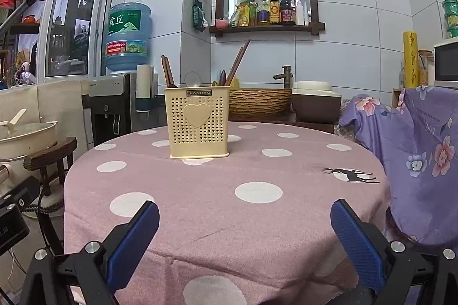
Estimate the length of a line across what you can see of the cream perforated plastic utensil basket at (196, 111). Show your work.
Physical size ≈ 12.9 cm
Opposite edges: (167, 123), (227, 121)
Size in pixels = √((227 − 167)² + (123 − 121)²) = 60 px
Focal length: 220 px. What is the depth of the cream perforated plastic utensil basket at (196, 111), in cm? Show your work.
Distance from the camera = focal length × physical size ÷ size in pixels = 220 × 12.9 ÷ 60 = 47.3 cm
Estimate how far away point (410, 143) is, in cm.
80.2
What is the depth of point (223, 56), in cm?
142.2
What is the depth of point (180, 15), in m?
1.02
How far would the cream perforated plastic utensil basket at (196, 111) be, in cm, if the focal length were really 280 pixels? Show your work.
Distance from the camera = focal length × physical size ÷ size in pixels = 280 × 12.9 ÷ 60 = 60.2 cm
